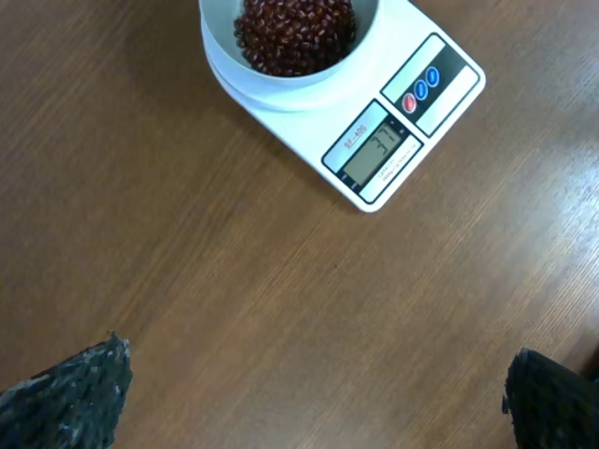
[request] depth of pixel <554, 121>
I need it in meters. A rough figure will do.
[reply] 0.33 metres
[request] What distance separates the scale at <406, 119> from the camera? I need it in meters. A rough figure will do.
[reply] 0.32 metres
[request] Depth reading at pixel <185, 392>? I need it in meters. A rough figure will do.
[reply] 0.35 metres
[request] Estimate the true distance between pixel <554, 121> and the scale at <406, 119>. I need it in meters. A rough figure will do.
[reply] 0.13 metres
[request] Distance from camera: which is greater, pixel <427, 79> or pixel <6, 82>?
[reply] pixel <6, 82>
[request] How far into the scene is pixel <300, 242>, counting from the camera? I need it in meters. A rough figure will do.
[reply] 0.35 metres
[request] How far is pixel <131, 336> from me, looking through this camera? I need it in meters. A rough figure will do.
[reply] 0.35 metres
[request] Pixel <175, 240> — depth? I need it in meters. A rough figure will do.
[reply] 0.35 metres
